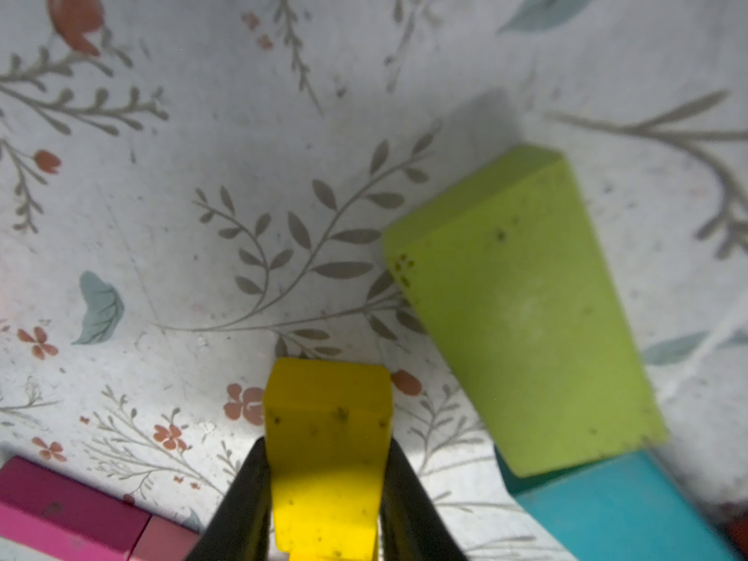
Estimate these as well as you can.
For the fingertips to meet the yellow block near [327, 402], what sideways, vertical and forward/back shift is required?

Left: 0.1 cm, up: 3.0 cm, back: 1.0 cm

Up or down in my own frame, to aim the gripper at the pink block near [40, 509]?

Down

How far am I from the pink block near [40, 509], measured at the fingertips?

Approximately 11.7 cm

